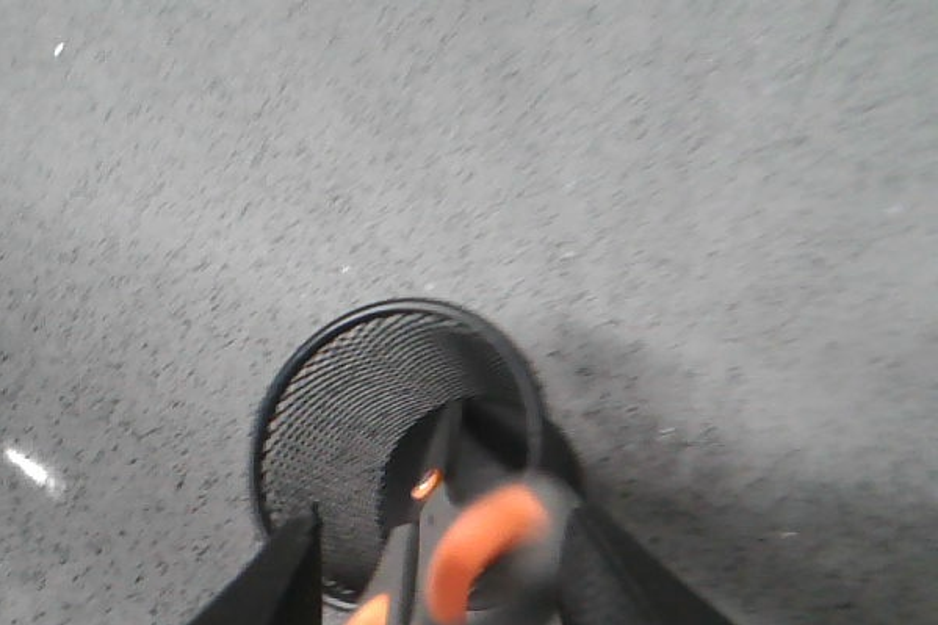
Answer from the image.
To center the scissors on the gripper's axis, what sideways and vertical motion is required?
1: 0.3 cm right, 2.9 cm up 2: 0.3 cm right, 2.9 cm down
2: 0.3 cm right, 2.9 cm down
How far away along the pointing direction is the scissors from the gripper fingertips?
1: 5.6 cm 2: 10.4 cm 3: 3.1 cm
3: 3.1 cm
